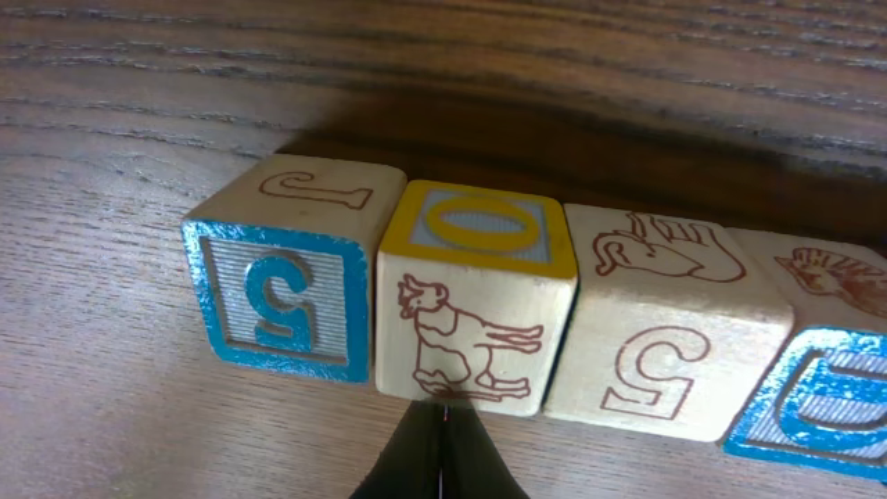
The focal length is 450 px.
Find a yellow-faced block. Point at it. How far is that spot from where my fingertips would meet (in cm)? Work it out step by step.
Where the fingertips would meet: pixel (438, 413), depth ≈ 9.5 cm
Yellow-faced block: pixel (476, 284), depth ≈ 6.5 cm
Ahead = object depth - fingertip depth = 6.5 - 9.5 = -3.0 cm
Right of the fingertips ≈ 0.5 cm
Down from the fingertips ≈ -3.0 cm
Distance = √(ahead² + right² + down²) = √((-3.0)² + 0.5² + (-3.0)²) = 4.3 cm
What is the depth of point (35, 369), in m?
0.141
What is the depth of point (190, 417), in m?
0.143
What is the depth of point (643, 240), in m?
0.074
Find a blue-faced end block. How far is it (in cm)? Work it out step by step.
Position in the image: (275, 352)
Edge pixels: (196, 291), (367, 311)
Size in pixels = √((367 - 196)² + (311 - 291)²) = 172 px
Actual size ≈ 2.9 cm
Distance from the camera = focal length × actual size / size in pixels = 450 × 2.9 / 172 = 7.6 cm
